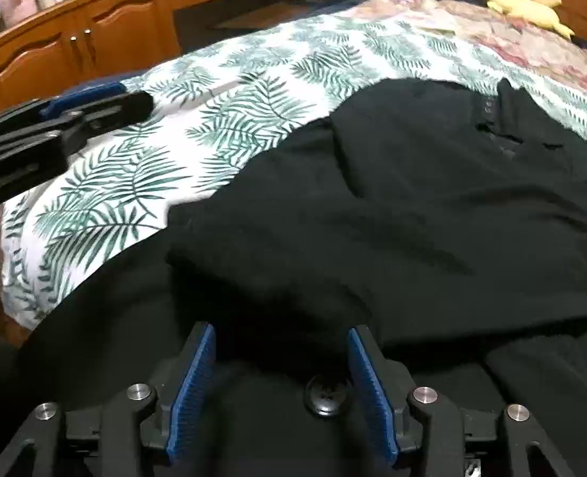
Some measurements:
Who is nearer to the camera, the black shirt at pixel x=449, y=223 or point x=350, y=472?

point x=350, y=472

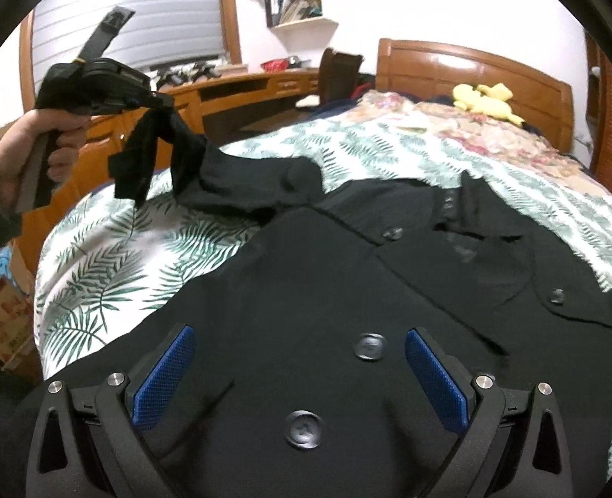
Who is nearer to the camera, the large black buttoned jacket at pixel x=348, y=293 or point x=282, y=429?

point x=282, y=429

